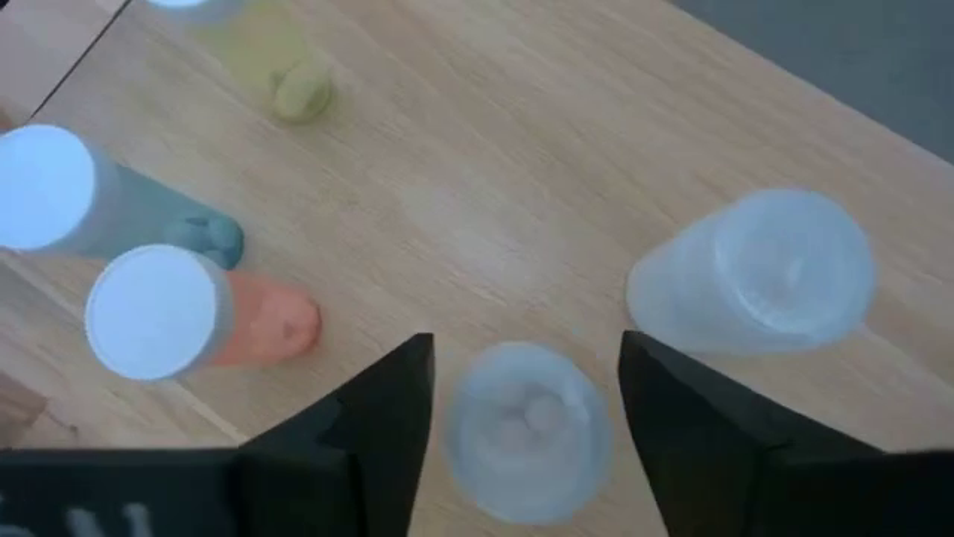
Report the horizontal and vertical correction that brings the gripper in line with the pale blue bottle at (x=84, y=209). Use cm. Reply in plain English.

Depth aside, aligning with the pale blue bottle at (x=84, y=209) needs a move of 9.2 cm to the left and 3.3 cm up.

